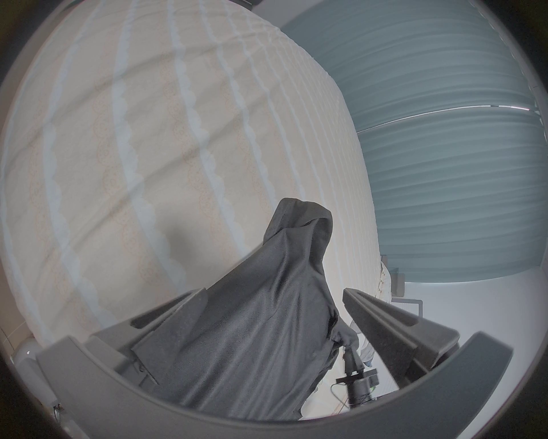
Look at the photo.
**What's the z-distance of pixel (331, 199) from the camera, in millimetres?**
I'd estimate 366 millimetres.

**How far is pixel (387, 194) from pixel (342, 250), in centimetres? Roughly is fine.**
I get 123 centimetres.

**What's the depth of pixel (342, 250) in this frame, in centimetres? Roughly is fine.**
It's roughly 40 centimetres from the lens.

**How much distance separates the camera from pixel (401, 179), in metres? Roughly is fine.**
I'd say 1.06 metres.

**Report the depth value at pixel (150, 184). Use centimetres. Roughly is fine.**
Approximately 10 centimetres.

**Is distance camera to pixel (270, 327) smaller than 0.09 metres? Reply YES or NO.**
NO

